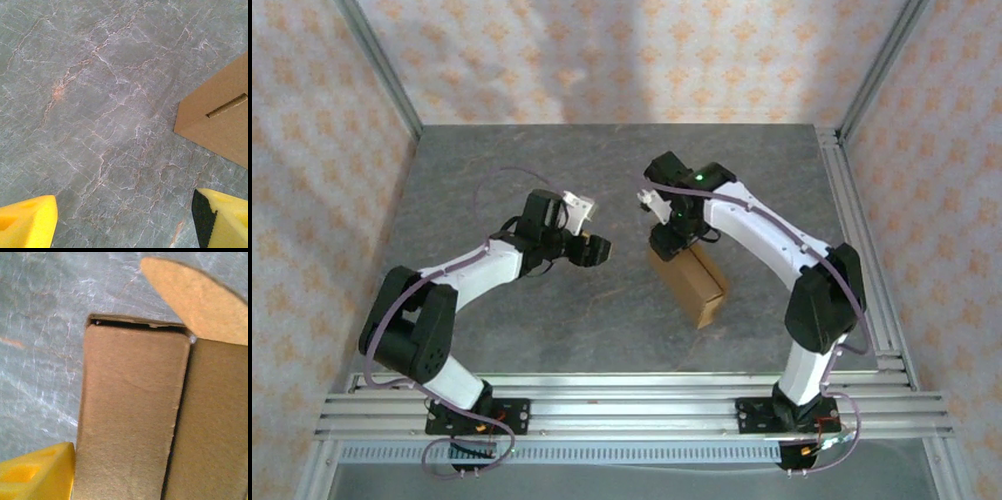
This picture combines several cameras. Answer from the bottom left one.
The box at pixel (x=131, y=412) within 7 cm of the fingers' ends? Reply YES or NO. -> YES
